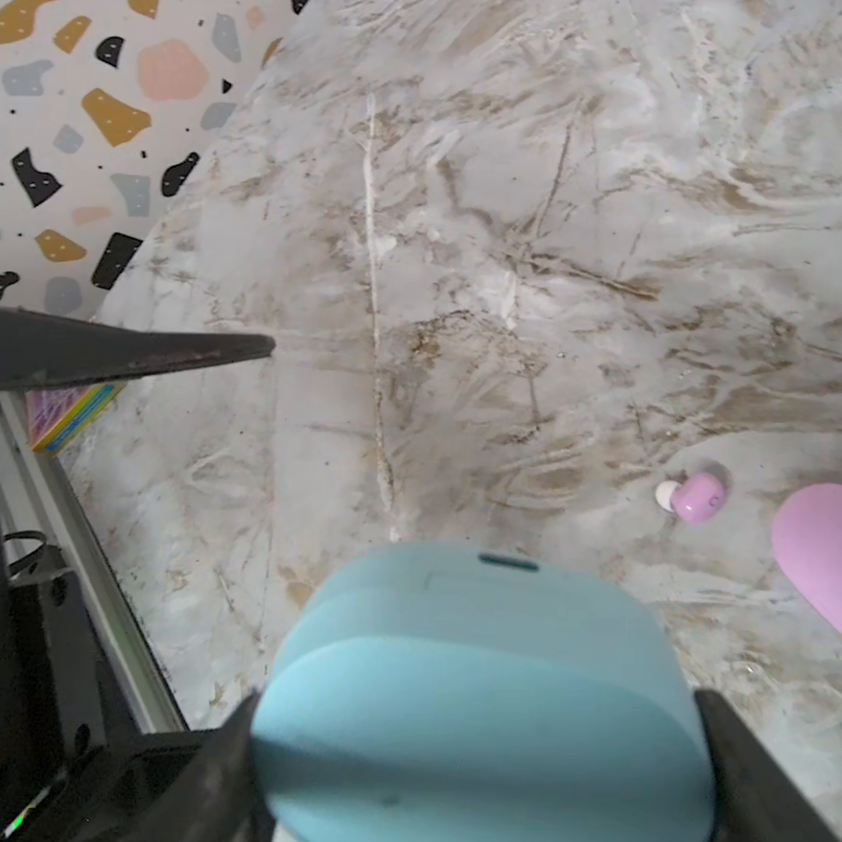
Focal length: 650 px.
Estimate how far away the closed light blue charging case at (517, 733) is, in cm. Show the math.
True span ≈ 5.6 cm
Opposite edges: (263, 688), (713, 769)
Apparent span = sqrt((713 - 263)^2 + (769 - 688)^2) = 457 px
Distance = focal length * true span / apparent span = 650 * 5.6 / 457 = 8.0 cm
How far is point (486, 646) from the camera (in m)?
0.077
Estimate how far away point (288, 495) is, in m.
0.392
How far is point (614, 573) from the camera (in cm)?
28.7
